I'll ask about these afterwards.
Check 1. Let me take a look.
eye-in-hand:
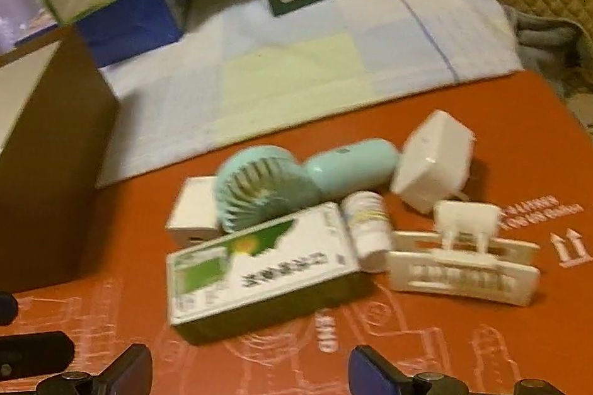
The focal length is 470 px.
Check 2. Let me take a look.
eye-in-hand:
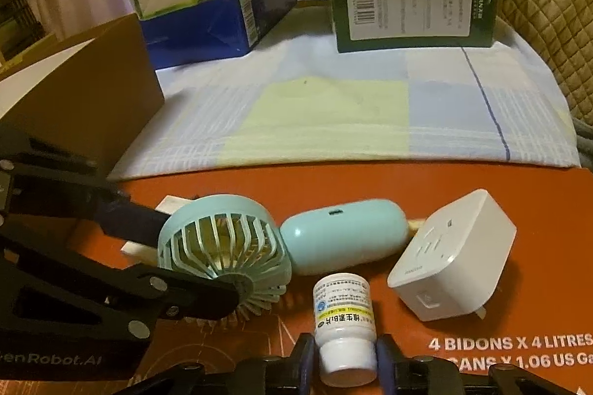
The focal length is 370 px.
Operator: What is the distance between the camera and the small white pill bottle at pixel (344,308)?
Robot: Approximately 13.2 cm
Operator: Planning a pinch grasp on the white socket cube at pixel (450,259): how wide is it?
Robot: Approximately 6.0 cm
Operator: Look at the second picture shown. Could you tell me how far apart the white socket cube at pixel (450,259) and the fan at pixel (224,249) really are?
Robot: Approximately 8.6 cm
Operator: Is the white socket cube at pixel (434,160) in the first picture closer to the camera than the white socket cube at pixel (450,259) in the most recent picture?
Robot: No
